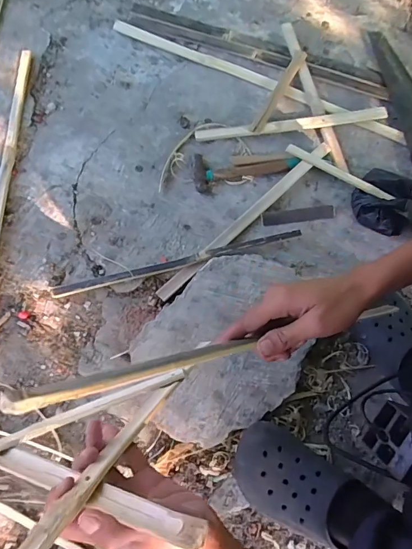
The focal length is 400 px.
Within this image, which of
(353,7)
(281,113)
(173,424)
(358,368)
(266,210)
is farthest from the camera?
(353,7)

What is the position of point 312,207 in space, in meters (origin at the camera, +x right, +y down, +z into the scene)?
(0.213, -0.133, 0.779)

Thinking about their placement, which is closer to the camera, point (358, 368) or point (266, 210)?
point (358, 368)

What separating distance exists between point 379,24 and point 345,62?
175mm

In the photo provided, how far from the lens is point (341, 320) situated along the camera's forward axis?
37.9 cm

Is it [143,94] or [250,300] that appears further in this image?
[143,94]

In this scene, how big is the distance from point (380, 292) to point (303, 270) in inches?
13.71

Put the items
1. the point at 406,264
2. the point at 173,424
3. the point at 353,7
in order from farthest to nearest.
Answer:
1. the point at 353,7
2. the point at 173,424
3. the point at 406,264

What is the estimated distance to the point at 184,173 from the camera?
0.81 metres

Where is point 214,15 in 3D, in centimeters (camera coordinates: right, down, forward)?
(2.5, -63.4, 99.7)

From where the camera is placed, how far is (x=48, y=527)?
1.068ft

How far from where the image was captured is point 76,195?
0.81m

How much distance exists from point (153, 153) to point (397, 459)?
0.71 m

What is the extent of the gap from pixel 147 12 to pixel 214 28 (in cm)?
16.9

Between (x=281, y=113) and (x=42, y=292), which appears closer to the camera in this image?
(x=42, y=292)

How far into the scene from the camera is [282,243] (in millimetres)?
745

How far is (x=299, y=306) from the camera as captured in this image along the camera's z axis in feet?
1.26

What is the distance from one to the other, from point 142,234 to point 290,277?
29.3 cm

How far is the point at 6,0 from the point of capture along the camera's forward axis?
100.5cm

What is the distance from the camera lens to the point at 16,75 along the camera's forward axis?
914mm

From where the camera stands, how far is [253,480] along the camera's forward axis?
0.57 meters

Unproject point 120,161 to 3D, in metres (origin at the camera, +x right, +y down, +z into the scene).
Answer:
(-0.170, -0.228, 0.835)

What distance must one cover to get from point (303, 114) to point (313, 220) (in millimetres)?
260
